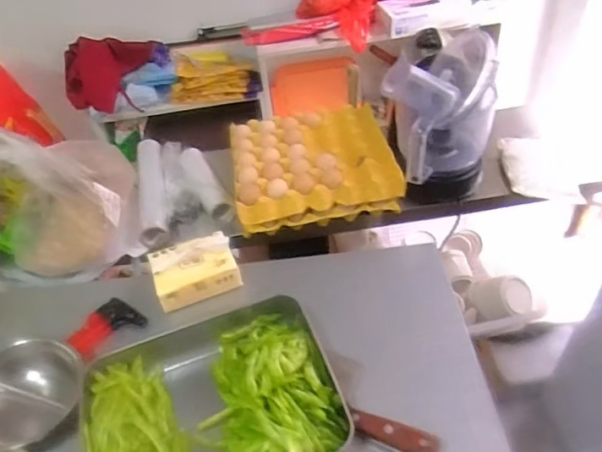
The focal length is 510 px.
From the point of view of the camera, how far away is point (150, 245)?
91.3cm

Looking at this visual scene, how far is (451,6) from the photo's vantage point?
1649 millimetres

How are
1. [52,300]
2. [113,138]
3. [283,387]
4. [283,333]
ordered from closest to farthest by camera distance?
[283,387]
[283,333]
[52,300]
[113,138]

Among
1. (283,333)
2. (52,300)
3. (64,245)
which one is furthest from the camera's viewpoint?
(52,300)

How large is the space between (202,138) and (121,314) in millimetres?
1577

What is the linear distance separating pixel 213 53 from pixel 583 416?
4.857 feet

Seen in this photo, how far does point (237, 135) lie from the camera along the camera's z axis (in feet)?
3.350

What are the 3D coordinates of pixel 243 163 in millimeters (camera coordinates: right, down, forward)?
(-107, -114, 939)

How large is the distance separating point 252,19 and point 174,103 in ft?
1.270

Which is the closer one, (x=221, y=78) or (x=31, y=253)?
(x=31, y=253)

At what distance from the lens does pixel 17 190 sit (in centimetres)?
87.1

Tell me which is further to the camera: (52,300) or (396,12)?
(396,12)

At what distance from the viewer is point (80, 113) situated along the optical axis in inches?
71.56

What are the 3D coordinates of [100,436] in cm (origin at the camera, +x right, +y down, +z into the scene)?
(-23.2, 24.3, 58.9)

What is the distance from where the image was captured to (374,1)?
5.298 ft

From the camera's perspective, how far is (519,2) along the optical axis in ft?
5.242

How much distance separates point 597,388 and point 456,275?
372 millimetres

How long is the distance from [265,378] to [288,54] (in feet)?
4.348

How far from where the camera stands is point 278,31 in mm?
1695

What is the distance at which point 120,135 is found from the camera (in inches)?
71.63

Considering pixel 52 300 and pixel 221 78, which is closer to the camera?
pixel 52 300

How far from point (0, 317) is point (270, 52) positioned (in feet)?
3.848

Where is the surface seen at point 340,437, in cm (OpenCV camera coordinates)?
(4.4, 23.8, 57.5)
